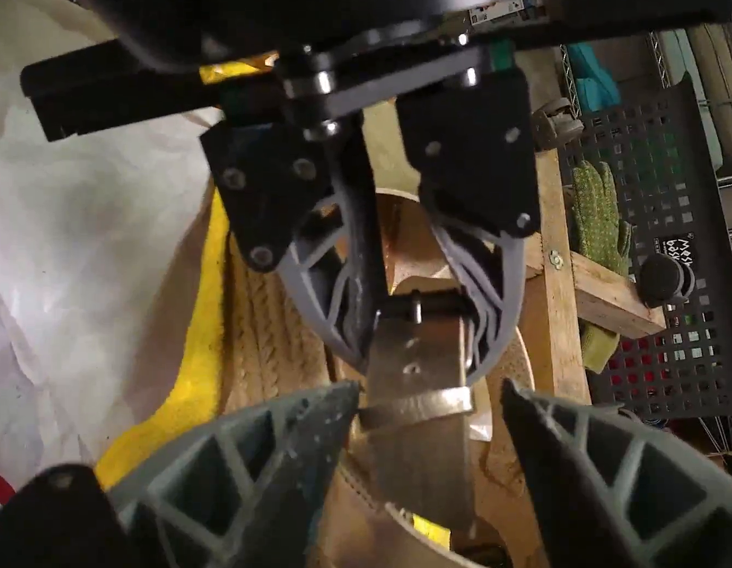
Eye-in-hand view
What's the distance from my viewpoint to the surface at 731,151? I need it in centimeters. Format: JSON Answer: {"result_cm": 183.3}
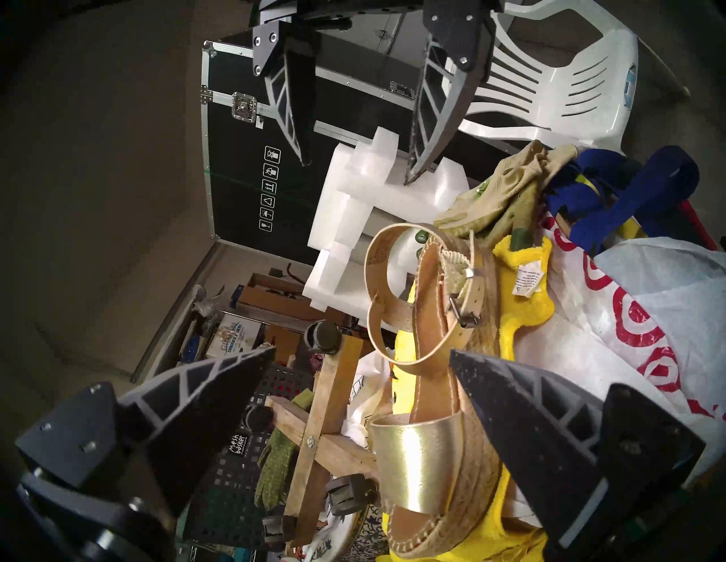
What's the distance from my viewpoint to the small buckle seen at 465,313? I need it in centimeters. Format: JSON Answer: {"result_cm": 16.6}
